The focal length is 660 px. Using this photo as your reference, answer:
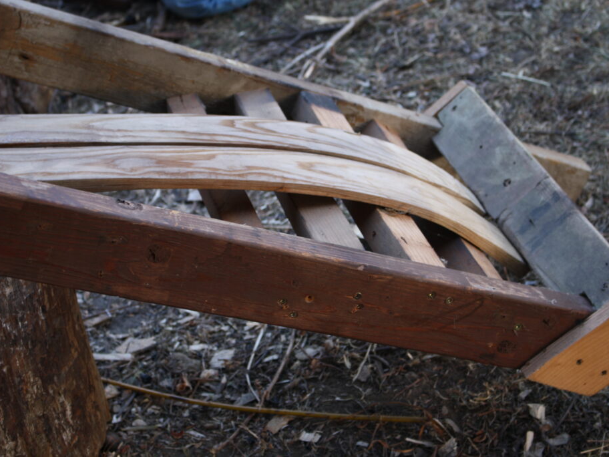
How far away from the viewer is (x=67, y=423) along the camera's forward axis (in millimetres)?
2341

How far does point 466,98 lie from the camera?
2.97 meters

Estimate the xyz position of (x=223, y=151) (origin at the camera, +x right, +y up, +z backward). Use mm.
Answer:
(-268, 253, -2172)

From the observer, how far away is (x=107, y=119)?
225 cm

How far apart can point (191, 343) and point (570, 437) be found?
5.64 ft

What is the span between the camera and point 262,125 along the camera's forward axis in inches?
94.7

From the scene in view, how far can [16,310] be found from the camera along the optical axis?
2161mm

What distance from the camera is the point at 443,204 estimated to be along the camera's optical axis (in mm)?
2405

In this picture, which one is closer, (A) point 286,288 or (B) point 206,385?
(A) point 286,288

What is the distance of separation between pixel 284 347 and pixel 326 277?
140cm

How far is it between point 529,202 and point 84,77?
5.93ft

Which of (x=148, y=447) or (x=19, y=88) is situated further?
(x=19, y=88)

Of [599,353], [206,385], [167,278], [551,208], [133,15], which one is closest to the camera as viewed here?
[167,278]

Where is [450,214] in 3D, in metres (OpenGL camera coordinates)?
(0.52, 0.05, -2.36)

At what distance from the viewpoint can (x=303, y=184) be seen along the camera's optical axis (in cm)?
213

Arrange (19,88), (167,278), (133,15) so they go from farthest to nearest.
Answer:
(133,15)
(19,88)
(167,278)

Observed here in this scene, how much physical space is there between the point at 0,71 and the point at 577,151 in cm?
297

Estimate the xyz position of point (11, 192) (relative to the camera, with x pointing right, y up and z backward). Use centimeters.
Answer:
(-66, 8, -149)

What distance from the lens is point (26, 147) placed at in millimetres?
2005

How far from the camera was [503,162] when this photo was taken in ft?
8.97

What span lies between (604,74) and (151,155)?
10.5 feet

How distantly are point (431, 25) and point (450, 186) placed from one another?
2.80 metres
